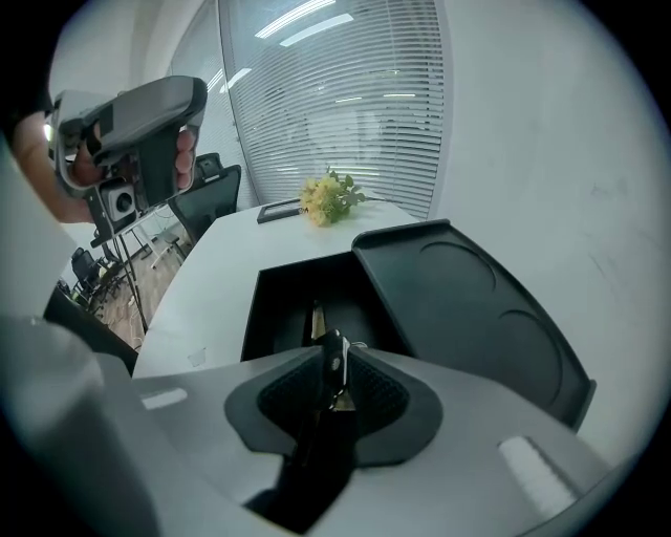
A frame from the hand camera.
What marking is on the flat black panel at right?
Curved, arc-shaped lines
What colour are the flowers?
Yellow
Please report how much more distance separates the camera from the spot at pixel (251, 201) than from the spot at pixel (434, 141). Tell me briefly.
72 centimeters farther.
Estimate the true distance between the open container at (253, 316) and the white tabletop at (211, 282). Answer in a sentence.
That's roughly 20 centimeters.
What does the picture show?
A gripper reaches towards an open black box on a white table, with flowers behind it and a hand holding another device at the left.
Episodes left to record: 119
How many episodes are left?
119 episodes
